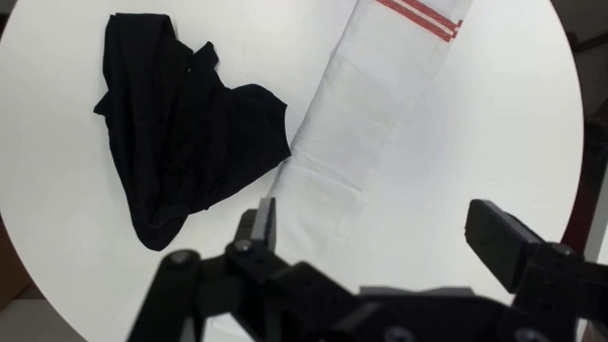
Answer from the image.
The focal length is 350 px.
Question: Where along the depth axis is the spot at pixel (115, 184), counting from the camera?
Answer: Around 53.8 centimetres.

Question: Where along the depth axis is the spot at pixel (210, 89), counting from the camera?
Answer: Around 45.6 centimetres.

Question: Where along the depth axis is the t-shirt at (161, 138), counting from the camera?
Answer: Around 40.3 centimetres.

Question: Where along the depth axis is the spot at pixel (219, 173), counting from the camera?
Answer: Around 42.6 centimetres.

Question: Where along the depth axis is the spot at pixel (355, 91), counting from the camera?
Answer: Around 49.0 centimetres.

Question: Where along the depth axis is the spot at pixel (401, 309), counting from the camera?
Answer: Around 9.0 centimetres.

